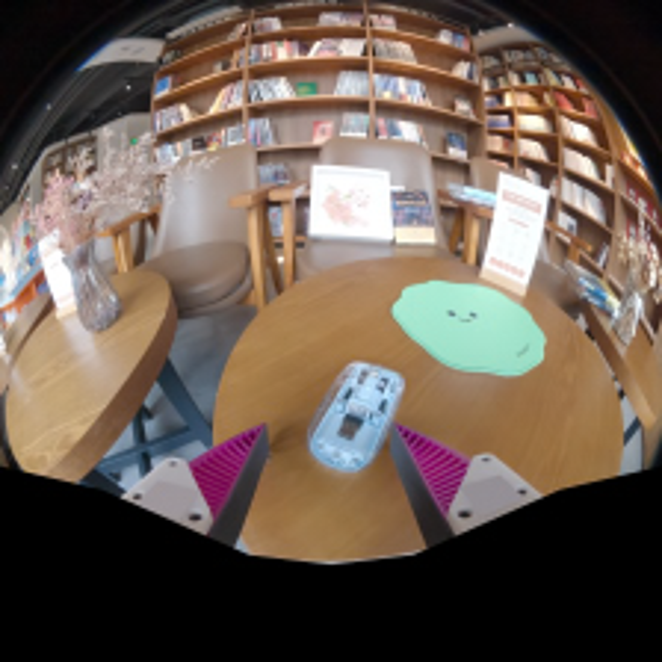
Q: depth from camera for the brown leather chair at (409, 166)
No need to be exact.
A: 848 mm
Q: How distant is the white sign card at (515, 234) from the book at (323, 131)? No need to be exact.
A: 1840 mm
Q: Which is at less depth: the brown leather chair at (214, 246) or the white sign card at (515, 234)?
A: The white sign card
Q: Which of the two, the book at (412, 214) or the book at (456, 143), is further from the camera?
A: The book at (456, 143)
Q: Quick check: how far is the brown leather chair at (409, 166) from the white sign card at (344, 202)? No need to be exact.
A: 328 mm
